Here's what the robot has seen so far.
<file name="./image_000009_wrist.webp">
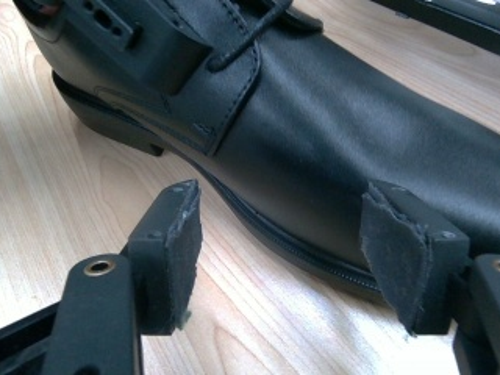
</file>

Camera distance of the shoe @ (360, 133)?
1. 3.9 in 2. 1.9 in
1. 3.9 in
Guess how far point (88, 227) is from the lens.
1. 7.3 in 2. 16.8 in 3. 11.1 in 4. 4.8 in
1. 7.3 in
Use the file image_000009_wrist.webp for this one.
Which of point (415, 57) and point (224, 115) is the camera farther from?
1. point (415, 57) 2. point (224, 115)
1. point (415, 57)
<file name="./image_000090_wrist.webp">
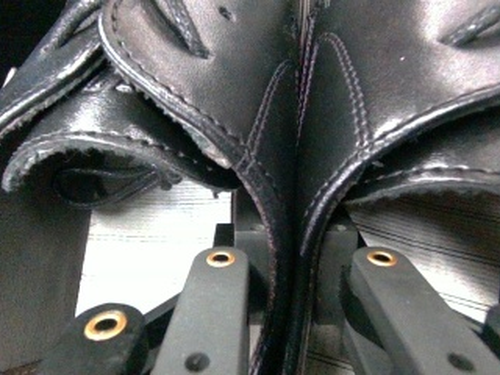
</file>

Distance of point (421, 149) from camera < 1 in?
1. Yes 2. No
2. No
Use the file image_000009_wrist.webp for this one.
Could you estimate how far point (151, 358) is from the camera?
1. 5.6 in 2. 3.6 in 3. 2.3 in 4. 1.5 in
1. 5.6 in
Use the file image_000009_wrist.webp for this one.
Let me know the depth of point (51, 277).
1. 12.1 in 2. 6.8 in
2. 6.8 in
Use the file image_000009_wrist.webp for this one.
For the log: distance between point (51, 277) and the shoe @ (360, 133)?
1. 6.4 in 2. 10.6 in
1. 6.4 in
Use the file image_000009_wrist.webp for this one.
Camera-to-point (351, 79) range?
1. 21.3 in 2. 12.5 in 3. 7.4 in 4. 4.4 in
4. 4.4 in
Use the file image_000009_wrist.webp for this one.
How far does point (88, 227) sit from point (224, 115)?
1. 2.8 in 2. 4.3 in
2. 4.3 in
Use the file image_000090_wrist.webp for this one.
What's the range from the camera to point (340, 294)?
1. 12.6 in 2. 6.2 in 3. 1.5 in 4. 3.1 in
4. 3.1 in
